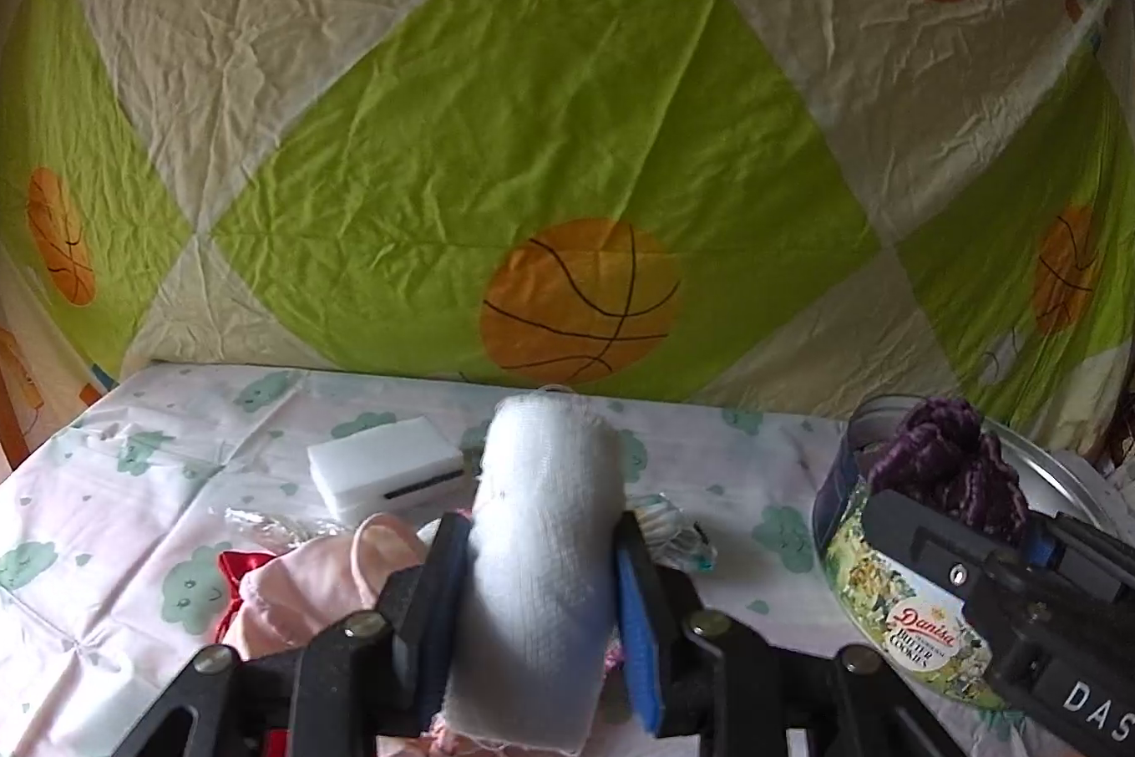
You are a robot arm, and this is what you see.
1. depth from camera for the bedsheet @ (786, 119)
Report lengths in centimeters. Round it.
28 centimeters
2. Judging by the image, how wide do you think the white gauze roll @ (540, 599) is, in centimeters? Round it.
3 centimeters
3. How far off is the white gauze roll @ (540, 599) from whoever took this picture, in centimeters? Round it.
9 centimeters
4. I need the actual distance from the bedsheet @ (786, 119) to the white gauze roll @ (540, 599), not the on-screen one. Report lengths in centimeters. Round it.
35 centimeters
